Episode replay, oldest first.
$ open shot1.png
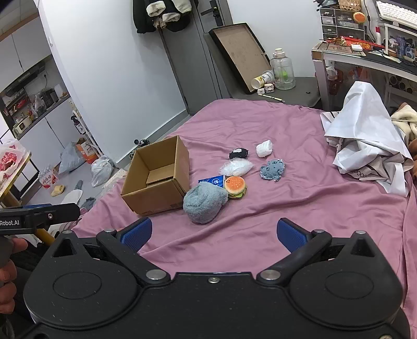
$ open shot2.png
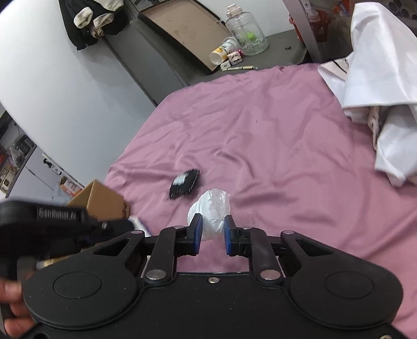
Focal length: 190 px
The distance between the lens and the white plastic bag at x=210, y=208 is 134mm.
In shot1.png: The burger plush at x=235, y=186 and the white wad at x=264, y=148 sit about 145mm from each other.
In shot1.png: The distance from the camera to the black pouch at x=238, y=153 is 532mm.
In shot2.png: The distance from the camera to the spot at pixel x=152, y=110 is 1596mm.
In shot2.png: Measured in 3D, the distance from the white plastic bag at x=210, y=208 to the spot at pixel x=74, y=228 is 101mm.
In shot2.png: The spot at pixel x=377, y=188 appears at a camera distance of 154mm.
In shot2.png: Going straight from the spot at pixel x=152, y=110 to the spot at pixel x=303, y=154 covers 1603mm.
